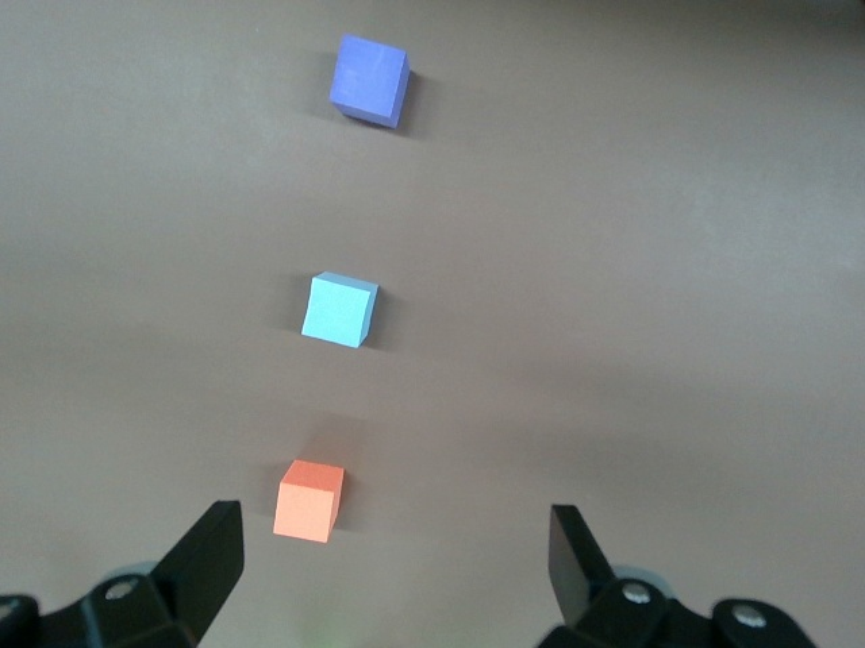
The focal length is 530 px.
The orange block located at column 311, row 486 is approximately 6.4 centimeters in width.
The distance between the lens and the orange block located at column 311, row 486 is 57.4 centimeters.
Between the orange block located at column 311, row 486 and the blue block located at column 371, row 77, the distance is 42.4 centimeters.
